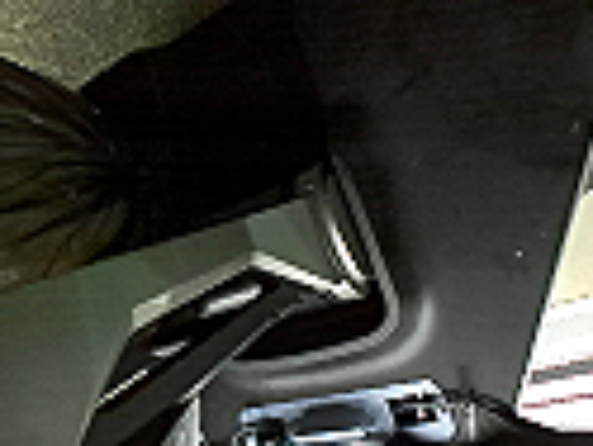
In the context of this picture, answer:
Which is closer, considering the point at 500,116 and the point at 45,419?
the point at 45,419

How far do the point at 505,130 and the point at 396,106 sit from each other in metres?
0.093

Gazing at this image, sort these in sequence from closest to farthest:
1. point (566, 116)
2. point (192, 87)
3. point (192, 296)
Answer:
point (192, 296) → point (566, 116) → point (192, 87)

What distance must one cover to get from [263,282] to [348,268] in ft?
0.258

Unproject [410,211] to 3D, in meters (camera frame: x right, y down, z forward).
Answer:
(0.102, -0.011, 0.392)

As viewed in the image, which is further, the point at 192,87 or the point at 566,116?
the point at 192,87

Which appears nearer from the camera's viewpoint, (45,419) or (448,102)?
(45,419)

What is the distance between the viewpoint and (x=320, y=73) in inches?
16.76

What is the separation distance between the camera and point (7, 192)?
11.00 inches

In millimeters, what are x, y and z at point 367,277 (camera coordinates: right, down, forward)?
(61, 47, 374)

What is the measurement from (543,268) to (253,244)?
247 mm

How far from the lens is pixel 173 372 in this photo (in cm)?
19.5

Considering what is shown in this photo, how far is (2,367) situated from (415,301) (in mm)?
333

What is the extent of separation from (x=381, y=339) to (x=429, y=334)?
0.144 feet

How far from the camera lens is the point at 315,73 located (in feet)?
1.403

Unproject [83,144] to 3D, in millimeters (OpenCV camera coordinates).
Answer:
(-159, -59, 314)

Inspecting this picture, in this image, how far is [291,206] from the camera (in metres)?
0.317

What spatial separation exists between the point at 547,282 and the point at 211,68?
40.0cm

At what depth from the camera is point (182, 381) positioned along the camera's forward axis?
19.8 centimetres

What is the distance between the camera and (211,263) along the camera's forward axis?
22.7cm

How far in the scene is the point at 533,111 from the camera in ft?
1.172

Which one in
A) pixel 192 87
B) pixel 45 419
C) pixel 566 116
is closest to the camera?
pixel 45 419

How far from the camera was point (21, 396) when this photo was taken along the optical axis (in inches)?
4.92
